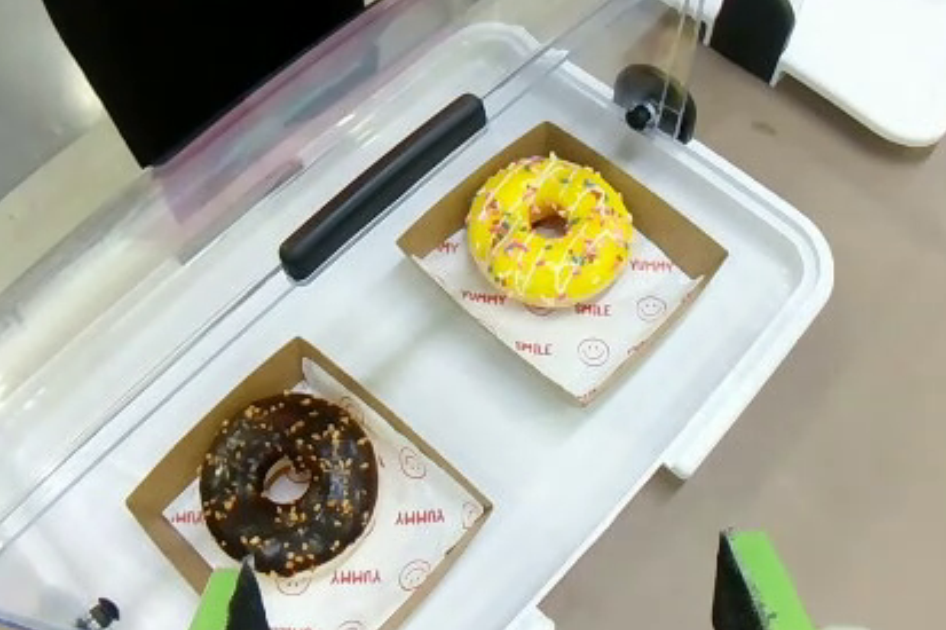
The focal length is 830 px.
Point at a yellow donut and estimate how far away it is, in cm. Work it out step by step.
Position in the image: (541, 269)
Edge pixels: (494, 177), (604, 287)
Apparent span = √((604 - 494)² + (287 - 177)²) = 156 px
Physical span ≈ 9.0 cm
Depth = focal length · physical span / apparent span = 830 · 9.0 / 156 = 47.9 cm
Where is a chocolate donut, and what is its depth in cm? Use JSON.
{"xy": [296, 537], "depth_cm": 38.3}
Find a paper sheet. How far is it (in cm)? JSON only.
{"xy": [326, 610], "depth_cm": 39.6}
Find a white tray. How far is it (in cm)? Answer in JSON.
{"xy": [555, 463], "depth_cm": 43.1}
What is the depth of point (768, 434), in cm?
44.1
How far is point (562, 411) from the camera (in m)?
0.444
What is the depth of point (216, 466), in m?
0.406
